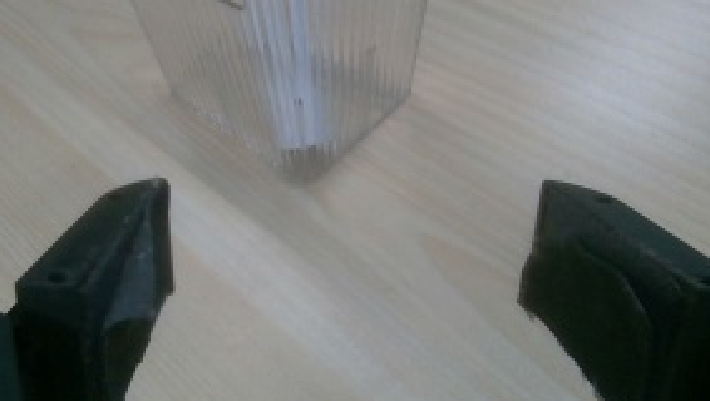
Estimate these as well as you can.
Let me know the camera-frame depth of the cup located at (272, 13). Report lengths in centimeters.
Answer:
Maybe 16.3 cm.
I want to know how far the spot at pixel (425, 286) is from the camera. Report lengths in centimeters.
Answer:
I'd estimate 21.0 cm.
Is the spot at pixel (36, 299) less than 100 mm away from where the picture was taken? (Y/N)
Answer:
Y
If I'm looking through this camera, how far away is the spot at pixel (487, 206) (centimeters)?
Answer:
23.2 cm, roughly.
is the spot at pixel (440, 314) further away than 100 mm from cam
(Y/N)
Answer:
Y
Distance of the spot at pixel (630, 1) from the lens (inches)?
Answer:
12.5 in, roughly.
